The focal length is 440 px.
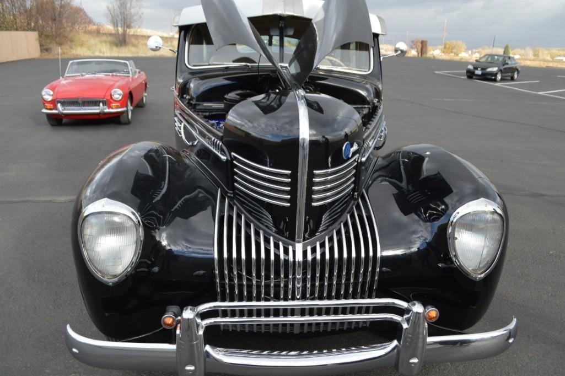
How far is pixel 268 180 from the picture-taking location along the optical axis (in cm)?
212

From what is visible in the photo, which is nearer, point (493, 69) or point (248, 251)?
point (248, 251)

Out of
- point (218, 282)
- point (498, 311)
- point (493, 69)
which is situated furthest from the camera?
point (493, 69)

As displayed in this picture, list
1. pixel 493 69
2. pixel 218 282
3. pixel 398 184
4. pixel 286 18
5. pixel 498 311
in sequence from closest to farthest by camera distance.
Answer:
pixel 218 282 < pixel 398 184 < pixel 498 311 < pixel 286 18 < pixel 493 69

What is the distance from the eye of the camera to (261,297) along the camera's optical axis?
200cm

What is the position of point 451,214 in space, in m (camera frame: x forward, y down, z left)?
(2.09, 0.13, -0.81)

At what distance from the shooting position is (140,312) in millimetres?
1970

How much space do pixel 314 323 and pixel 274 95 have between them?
1214mm

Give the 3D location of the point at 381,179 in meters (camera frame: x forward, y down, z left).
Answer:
(2.47, -0.05, -0.56)

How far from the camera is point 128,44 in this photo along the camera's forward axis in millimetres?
41094

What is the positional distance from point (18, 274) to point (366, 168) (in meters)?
2.64

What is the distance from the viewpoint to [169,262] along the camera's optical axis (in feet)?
6.42

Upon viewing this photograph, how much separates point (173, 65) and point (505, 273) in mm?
24304

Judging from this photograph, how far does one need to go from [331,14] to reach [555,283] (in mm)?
2572

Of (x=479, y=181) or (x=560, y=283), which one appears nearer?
(x=479, y=181)

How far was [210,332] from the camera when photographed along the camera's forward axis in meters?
2.05

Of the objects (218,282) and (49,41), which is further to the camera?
(49,41)

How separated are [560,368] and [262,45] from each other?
8.04ft

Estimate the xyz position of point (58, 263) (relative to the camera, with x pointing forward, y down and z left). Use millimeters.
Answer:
(3398, 586, 1748)

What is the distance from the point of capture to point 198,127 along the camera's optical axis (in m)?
2.94

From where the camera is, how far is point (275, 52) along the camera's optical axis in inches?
148

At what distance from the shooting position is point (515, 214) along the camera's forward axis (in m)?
4.58

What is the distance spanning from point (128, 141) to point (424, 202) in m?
6.17
